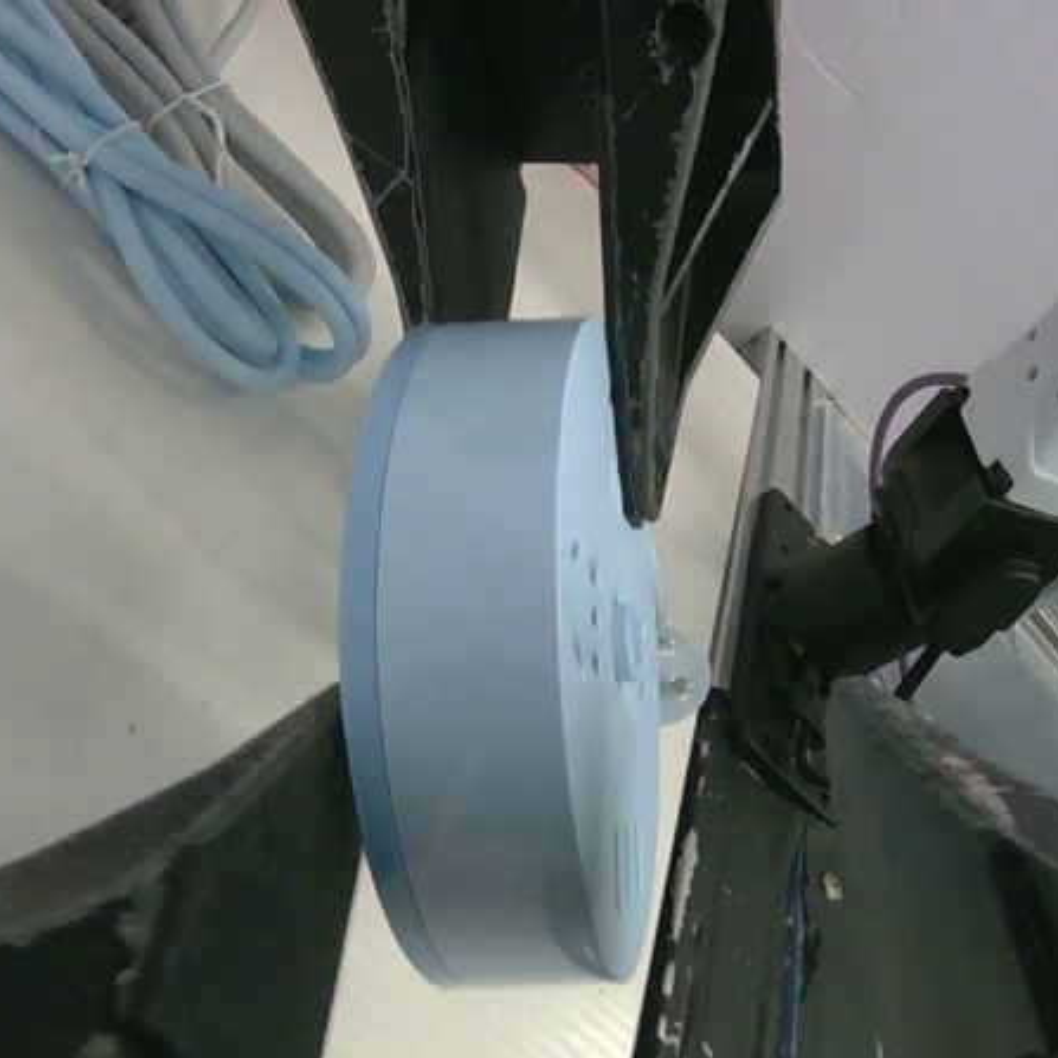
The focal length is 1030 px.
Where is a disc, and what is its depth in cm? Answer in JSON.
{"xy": [498, 562], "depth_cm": 12.2}
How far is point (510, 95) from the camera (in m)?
0.198
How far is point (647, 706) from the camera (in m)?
0.189
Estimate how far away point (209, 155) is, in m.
0.321
